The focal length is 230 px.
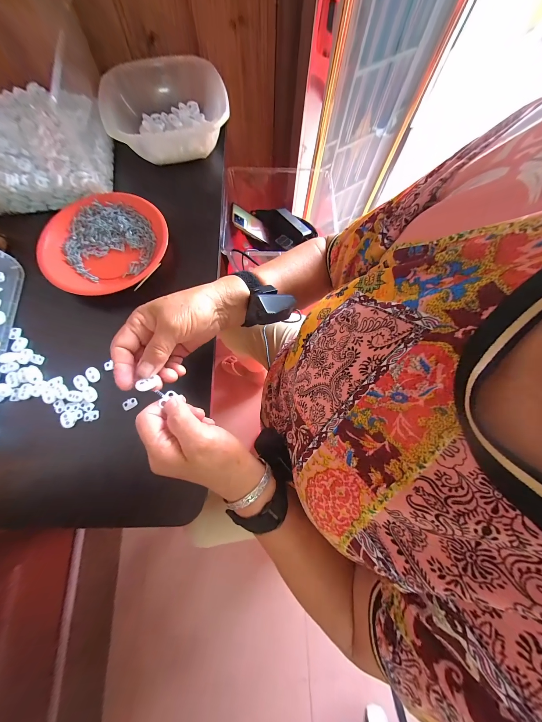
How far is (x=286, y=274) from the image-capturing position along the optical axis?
0.30 metres

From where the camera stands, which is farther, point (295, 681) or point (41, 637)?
point (295, 681)

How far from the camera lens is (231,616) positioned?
1147mm

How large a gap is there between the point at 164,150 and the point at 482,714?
2.312ft

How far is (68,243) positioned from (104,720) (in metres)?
1.60

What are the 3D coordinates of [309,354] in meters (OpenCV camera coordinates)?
(0.039, -0.006, 0.230)

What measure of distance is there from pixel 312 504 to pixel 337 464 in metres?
0.05

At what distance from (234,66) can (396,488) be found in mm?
887

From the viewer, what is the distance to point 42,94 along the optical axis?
0.43 m

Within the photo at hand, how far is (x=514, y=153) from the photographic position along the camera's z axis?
0.14 m

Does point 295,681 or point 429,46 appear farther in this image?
point 295,681

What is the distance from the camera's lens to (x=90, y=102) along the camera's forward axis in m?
0.45

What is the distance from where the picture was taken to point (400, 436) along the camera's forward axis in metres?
0.15

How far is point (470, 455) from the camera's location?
124 millimetres

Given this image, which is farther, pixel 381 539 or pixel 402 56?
pixel 402 56

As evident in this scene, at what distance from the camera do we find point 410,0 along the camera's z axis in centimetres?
49.4

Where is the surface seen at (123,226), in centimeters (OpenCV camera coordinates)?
(-24.9, -22.9, 38.5)

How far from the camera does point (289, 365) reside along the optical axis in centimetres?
28.3

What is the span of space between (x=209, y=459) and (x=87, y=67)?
698mm

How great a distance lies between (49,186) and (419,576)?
0.64m

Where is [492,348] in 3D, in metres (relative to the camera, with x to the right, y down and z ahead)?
(0.122, -0.007, 0.125)

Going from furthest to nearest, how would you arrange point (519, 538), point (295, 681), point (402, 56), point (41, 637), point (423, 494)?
point (295, 681)
point (41, 637)
point (402, 56)
point (423, 494)
point (519, 538)

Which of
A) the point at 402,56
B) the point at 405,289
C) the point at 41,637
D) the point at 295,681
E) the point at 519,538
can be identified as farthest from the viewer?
the point at 295,681
